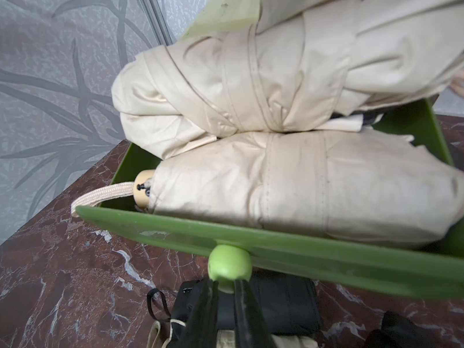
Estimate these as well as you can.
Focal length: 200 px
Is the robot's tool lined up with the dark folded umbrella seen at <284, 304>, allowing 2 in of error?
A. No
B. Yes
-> A
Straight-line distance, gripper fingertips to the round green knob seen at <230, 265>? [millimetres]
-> 13 mm
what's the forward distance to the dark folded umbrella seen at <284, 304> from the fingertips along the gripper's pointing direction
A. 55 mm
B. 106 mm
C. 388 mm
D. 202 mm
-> A
